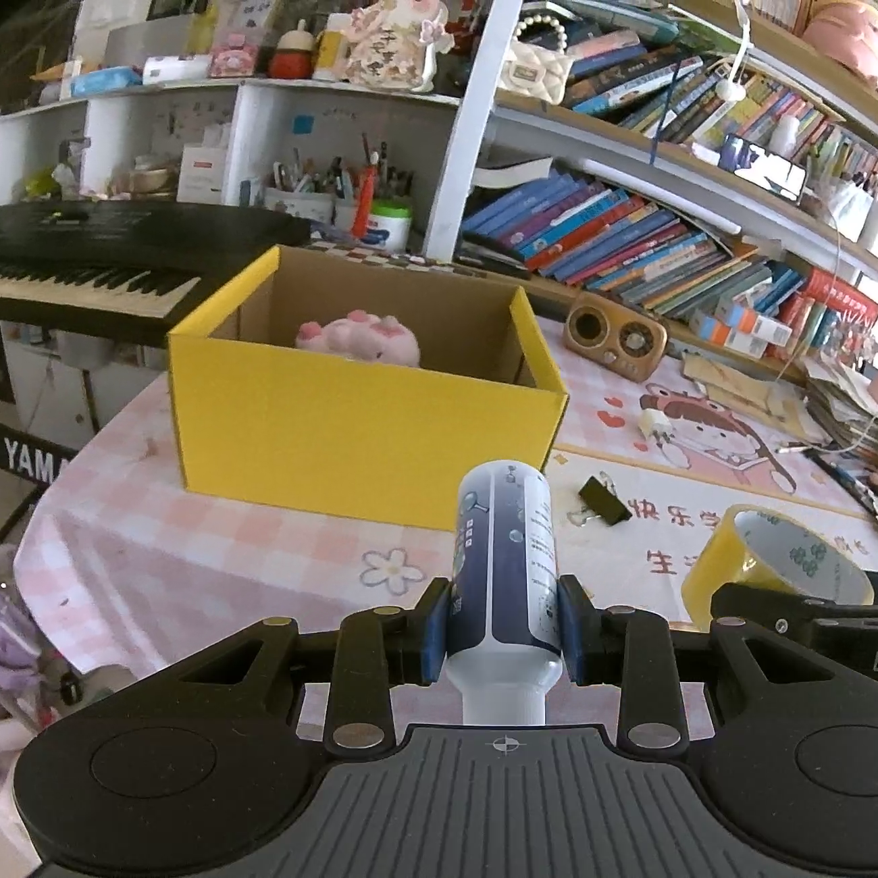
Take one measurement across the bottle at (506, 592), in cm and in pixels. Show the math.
True size ≈ 2.8 cm
Edge pixels: (450, 594), (557, 592)
Size in pixels = √((557 − 450)² + (594 − 592)²) = 107 px
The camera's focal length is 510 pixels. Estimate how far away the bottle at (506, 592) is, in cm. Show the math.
Depth = focal length × true size / size in pixels = 510 × 2.8 / 107 = 13.3 cm
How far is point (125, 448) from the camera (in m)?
0.301
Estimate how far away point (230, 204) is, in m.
0.711
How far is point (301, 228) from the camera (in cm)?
67.8
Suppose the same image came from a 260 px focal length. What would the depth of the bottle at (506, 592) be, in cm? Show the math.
Depth = focal length × true size / size in pixels = 260 × 2.8 / 107 = 6.8 cm
